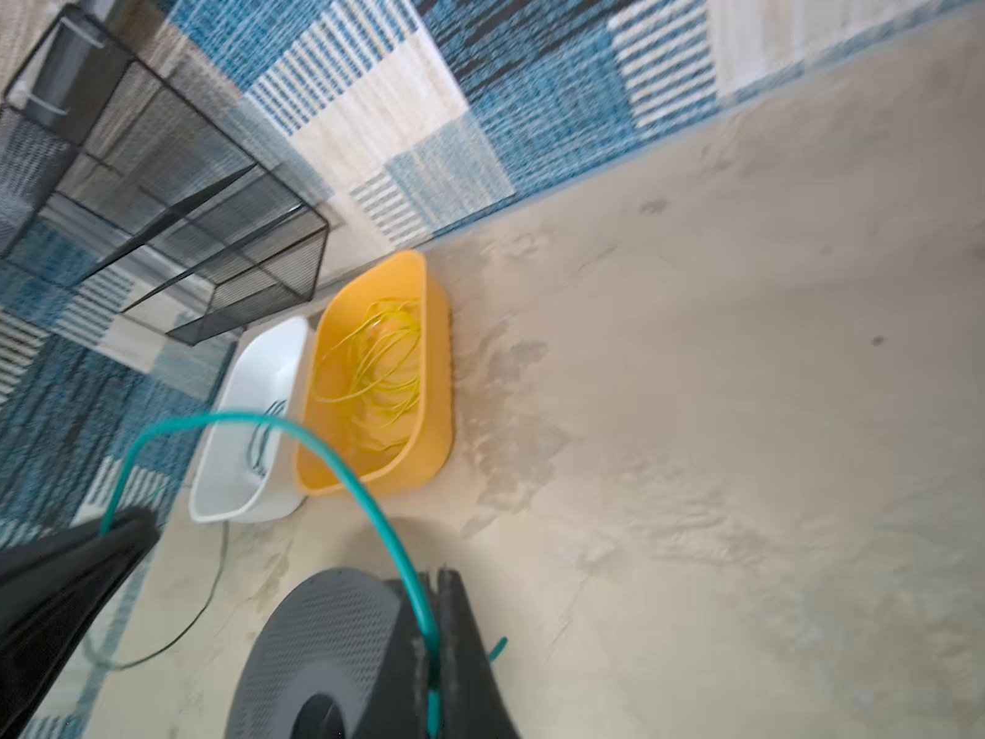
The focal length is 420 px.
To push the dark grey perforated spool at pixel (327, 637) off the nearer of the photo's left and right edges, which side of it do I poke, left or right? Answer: right
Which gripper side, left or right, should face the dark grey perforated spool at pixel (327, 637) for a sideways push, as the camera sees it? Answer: left
